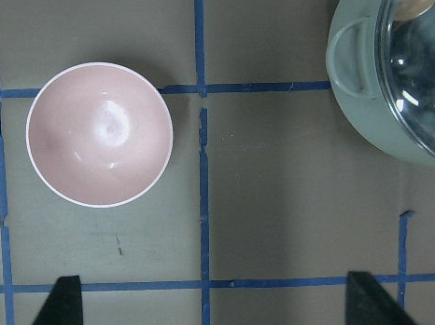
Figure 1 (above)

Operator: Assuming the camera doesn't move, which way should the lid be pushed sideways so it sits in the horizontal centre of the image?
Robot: left
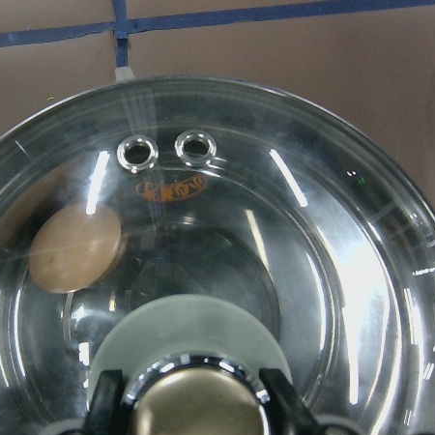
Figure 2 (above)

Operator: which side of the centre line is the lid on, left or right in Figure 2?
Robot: left
